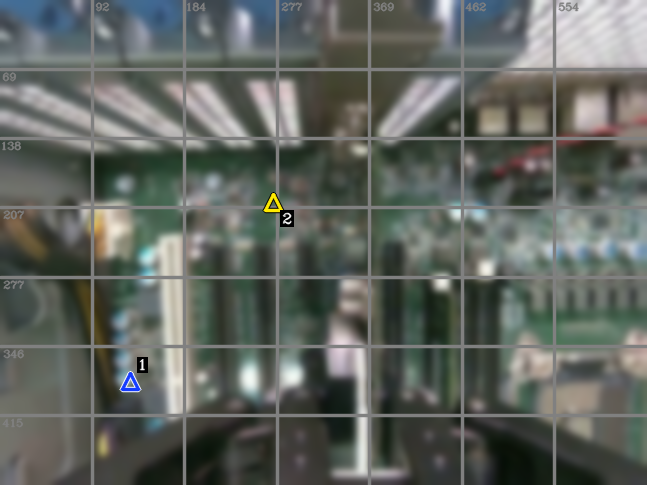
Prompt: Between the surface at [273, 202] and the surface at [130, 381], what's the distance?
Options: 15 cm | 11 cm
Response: 11 cm

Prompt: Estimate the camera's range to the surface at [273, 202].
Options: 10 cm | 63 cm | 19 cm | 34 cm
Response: 19 cm

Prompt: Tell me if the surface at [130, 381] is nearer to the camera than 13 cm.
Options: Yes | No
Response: No

